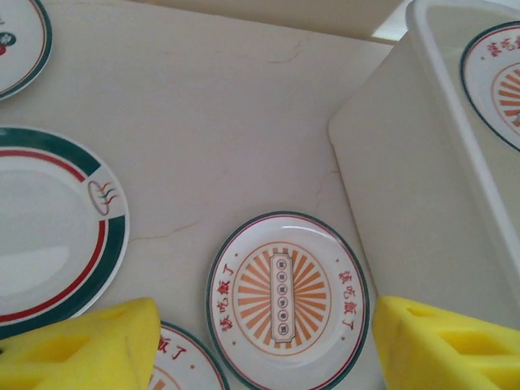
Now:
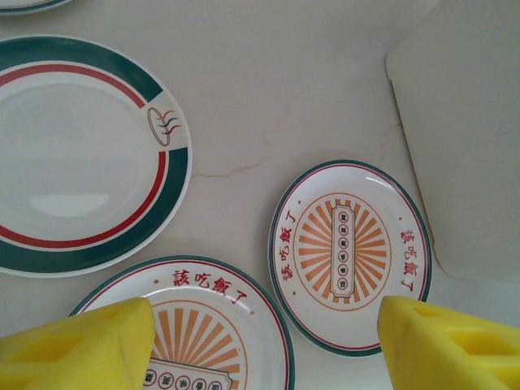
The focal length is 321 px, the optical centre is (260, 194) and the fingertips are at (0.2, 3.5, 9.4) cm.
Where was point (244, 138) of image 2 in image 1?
[181, 199]
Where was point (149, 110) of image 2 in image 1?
[89, 184]
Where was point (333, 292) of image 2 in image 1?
[274, 338]
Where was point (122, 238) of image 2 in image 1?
[64, 305]
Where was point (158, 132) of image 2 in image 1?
[98, 202]
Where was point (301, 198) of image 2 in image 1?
[237, 251]
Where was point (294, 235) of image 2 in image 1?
[233, 286]
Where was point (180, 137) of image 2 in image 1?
[119, 206]
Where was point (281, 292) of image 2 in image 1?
[219, 344]
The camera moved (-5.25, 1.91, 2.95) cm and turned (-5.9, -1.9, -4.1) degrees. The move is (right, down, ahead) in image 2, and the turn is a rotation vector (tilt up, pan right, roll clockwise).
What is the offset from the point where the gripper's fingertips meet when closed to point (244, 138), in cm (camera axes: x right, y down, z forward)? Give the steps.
Same point in image 1: (181, 199)
Lens distortion: small
With the camera's turn undone = (181, 199) rotated by (5.9, 1.9, 4.1) degrees = (193, 161)
Disparity in x = 193 - 244 = -51 px
Pixels from centre = 193 - 260 = -67 px
Depth = (focal length × move right - pixels from centre × move ahead) / disparity = (321 × (-5.25) - (-67) × 2.95) / (-51) = (-1685.25 - (-197.65)) / (-51) = -1487.6 / (-51) = 29.2 cm
Right of the camera = (x - centre x) × depth / focal length = (244 - 260) × 29.2 / 321 = -1.5 cm
Down from the camera = (y - centre y) × depth / focal length = (138 - 194) × 29.2 / 321 = -5.1 cm
From the fingertips = (right, down, depth) - fingertips = (-1.5, -5.1, 29.2) - (0.2, 3.5, 9.4) = (-1.7, -8.6, 19.8) cm
Between the fingers? no
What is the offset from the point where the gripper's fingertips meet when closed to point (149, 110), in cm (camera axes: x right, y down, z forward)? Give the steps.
Same point in image 1: (89, 184)
Lens distortion: small
With the camera's turn undone = (89, 184) rotated by (5.9, 1.9, 4.1) degrees = (103, 139)
Disparity in x = 103 - 149 = -46 px
Pixels from centre = 103 - 260 = -157 px
Depth = (focal length × move right - pixels from centre × move ahead) / disparity = (321 × (-5.25) - (-157) × 2.95) / (-46) = (-1685.25 - (-463.15)) / (-46) = -1222.1 / (-46) = 26.6 cm
Right of the camera = (x - centre x) × depth / focal length = (149 - 260) × 26.6 / 321 = -9.2 cm
Down from the camera = (y - centre y) × depth / focal length = (110 - 194) × 26.6 / 321 = -7.0 cm
From the fingertips = (right, down, depth) - fingertips = (-9.2, -7.0, 26.6) - (0.2, 3.5, 9.4) = (-9.4, -10.5, 17.2) cm
Between the fingers? no
